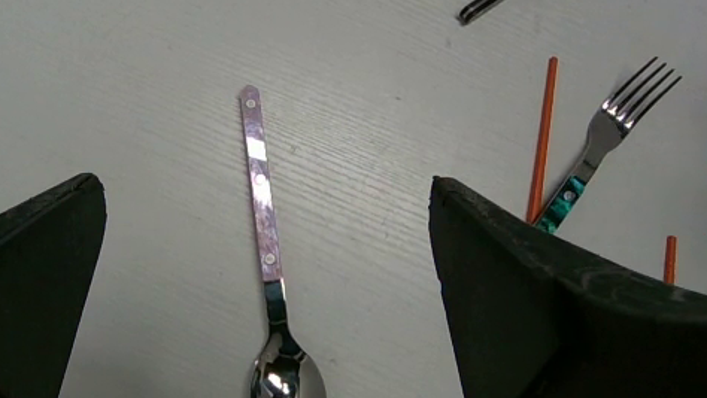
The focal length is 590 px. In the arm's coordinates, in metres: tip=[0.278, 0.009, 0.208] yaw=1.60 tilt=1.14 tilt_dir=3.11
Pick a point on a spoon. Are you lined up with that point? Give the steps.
Spoon: at (288, 392)
Spot straight below the gripper: (233, 236)
Error right in the picture: about 0.029 m
Error up in the picture: about -0.080 m
Picture right, in the arm's axes = (cos(yaw), sin(yaw)) = (cos(1.60), sin(1.60)) = (-0.029, 1.000)
Picture up, in the arm's axes = (-sin(yaw), cos(yaw)) = (-1.000, -0.029)
Move = error right * picture right + error up * picture up = 0.029 * (-0.029, 1.000) + (-0.080) * (-1.000, -0.029) = (0.079, 0.031) m
Goal = tip + move = (0.278, 0.009) + (0.079, 0.031) = (0.357, 0.040) m
Distance to move = sqrt(0.079^2 + 0.031^2) = 0.085 m
Lined up (within 0.02 m)? 0.085 >= 0.02, so no
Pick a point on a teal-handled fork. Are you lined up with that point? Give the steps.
Teal-handled fork: at (622, 109)
Spot straight below the gripper: (233, 236)
Error right in the picture: about 0.251 m
Error up in the picture: about 0.084 m
Picture right, in the arm's axes = (cos(yaw), sin(yaw)) = (cos(1.60), sin(1.60)) = (-0.029, 1.000)
Picture up, in the arm's axes = (-sin(yaw), cos(yaw)) = (-1.000, -0.029)
Move = error right * picture right + error up * picture up = 0.251 * (-0.029, 1.000) + 0.084 * (-1.000, -0.029) = (-0.091, 0.249) m
Goal = tip + move = (0.278, 0.009) + (-0.091, 0.249) = (0.187, 0.258) m
Distance to move = sqrt((-0.091)^2 + 0.249^2) = 0.265 m
Lined up (within 0.02 m)? 0.265 >= 0.02, so no
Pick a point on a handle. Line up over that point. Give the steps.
Handle: at (478, 8)
Spot straight below the gripper: (233, 236)
Error right in the picture: about 0.153 m
Error up in the picture: about 0.147 m
Picture right, in the arm's axes = (cos(yaw), sin(yaw)) = (cos(1.60), sin(1.60)) = (-0.029, 1.000)
Picture up, in the arm's axes = (-sin(yaw), cos(yaw)) = (-1.000, -0.029)
Move = error right * picture right + error up * picture up = 0.153 * (-0.029, 1.000) + 0.147 * (-1.000, -0.029) = (-0.151, 0.149) m
Goal = tip + move = (0.278, 0.009) + (-0.151, 0.149) = (0.127, 0.158) m
Distance to move = sqrt((-0.151)^2 + 0.149^2) = 0.212 m
Already lined up (within 0.02 m)? 0.212 >= 0.02, so no
